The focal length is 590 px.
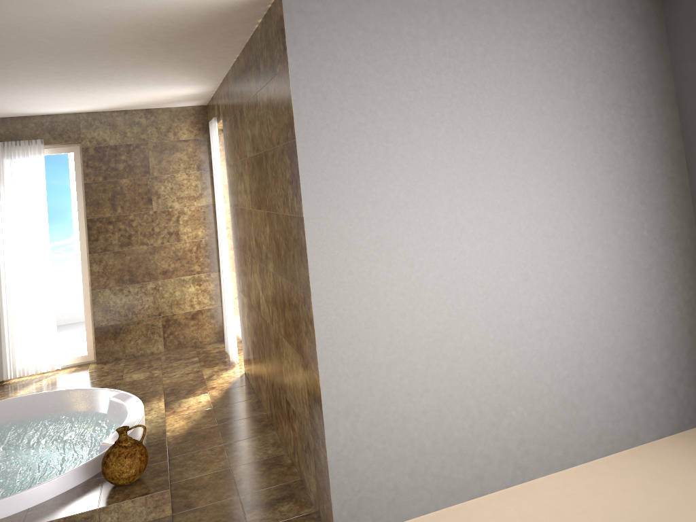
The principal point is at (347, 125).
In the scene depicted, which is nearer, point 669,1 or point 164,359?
point 669,1

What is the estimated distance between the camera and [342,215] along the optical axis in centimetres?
275

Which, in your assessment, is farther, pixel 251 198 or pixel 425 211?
pixel 251 198

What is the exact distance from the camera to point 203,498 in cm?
306

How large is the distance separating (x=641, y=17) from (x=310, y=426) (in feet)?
9.55

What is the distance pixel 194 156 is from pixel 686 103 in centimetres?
463

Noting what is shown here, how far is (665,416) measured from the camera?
3209 mm

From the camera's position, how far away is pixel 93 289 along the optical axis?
5.83m

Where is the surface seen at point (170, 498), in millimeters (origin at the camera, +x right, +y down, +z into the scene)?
(-889, 1872, 2950)

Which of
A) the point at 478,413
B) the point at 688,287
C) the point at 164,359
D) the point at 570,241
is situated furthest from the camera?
the point at 164,359

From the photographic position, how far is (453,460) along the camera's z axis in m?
2.79

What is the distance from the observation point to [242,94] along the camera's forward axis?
13.3ft

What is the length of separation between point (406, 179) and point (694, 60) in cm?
187

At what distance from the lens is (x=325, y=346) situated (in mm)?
2658

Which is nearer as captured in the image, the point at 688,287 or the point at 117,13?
the point at 117,13

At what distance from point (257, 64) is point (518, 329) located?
2039mm

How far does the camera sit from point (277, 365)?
11.7ft

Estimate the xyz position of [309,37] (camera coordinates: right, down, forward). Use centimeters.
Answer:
(-18, -42, 280)

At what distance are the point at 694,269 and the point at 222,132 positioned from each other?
4.42m

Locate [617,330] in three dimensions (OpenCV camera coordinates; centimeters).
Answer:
(145, 111, 317)

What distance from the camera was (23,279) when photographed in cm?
564

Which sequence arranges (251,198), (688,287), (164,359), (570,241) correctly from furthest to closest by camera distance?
(164,359)
(251,198)
(688,287)
(570,241)

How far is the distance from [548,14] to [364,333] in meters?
1.96
